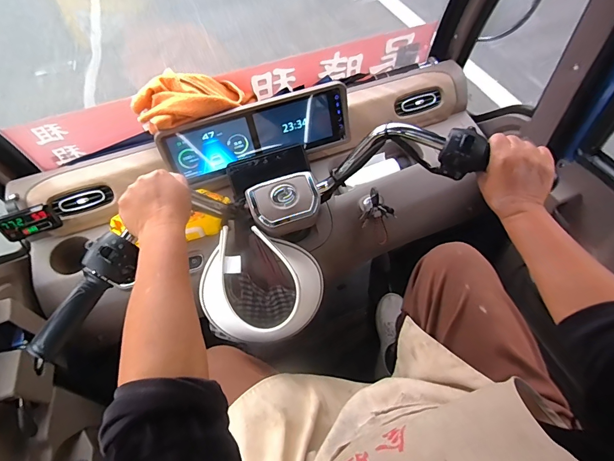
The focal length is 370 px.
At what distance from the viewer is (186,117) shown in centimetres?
63.2

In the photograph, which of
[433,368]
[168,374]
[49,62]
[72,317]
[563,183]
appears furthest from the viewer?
[49,62]

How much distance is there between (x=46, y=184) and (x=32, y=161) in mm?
108

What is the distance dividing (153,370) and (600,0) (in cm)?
73.7

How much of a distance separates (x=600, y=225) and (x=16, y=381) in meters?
0.960

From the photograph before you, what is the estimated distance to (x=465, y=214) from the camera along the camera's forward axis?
87.3cm

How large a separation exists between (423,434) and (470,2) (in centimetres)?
79.3

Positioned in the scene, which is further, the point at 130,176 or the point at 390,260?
the point at 390,260

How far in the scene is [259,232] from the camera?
650 mm

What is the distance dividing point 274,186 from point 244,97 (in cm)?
20.3

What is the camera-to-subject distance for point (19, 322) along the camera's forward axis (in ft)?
1.866

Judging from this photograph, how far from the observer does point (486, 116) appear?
818 mm

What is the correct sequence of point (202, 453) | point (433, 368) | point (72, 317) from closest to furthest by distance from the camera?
point (202, 453) < point (72, 317) < point (433, 368)

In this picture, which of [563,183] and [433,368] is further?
[563,183]

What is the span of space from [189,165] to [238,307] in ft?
0.985

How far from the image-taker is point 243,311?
756mm

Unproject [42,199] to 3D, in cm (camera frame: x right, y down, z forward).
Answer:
(-48.5, -5.7, 66.2)

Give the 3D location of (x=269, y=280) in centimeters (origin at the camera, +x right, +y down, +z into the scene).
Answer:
(-7.5, 10.0, 72.6)

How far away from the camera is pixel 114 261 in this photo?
45.6 cm

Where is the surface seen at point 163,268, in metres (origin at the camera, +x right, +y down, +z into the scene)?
(-0.159, 0.042, 0.402)

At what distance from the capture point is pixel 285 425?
21.77 inches

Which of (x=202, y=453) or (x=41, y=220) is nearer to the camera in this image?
(x=202, y=453)

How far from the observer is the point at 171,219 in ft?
1.529
